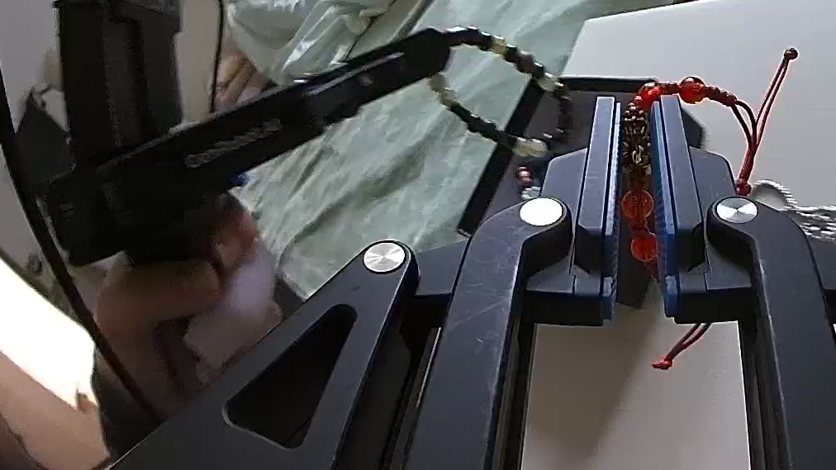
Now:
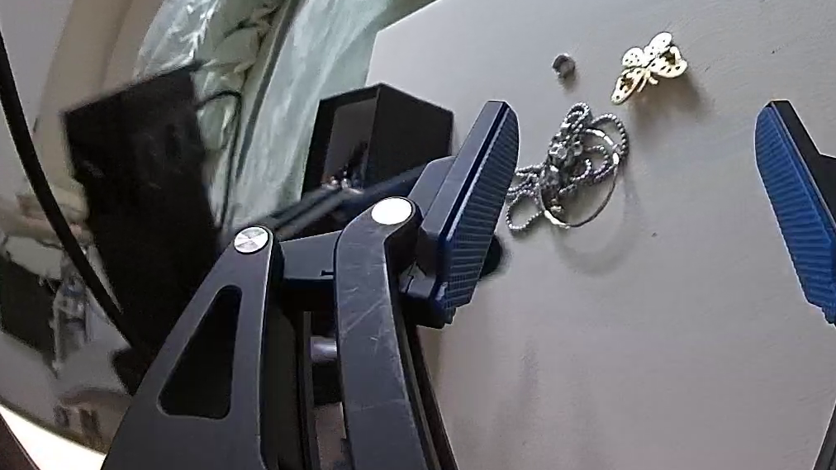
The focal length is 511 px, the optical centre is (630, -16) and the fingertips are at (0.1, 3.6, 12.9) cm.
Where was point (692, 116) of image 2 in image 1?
out of view
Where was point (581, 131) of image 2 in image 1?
out of view
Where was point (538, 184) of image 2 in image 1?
[833, 228]
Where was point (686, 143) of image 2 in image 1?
out of view
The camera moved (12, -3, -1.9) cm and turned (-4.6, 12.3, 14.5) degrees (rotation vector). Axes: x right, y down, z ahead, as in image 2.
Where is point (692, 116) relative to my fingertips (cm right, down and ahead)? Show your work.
Match in image 1: out of view, so can't triangulate
Estimated depth ~ 22.0 cm
Right of the camera ~ 2.8 cm
Down from the camera ~ 5.9 cm
Offset = (right, down, depth) - fingertips = (2.8, 5.9, 22.0) - (0.1, 3.6, 12.9) = (2.7, 2.3, 9.1) cm
Is that point where the fingertips would close? no
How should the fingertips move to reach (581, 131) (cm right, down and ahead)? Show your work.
Match in image 1: out of view, so can't triangulate
Estimated depth ~ 25.3 cm
Right of the camera ~ -2.5 cm
Down from the camera ~ 7.5 cm
Offset = (right, down, depth) - fingertips = (-2.5, 7.5, 25.3) - (0.1, 3.6, 12.9) = (-2.6, 3.9, 12.4) cm
Is that point where the fingertips would close? no
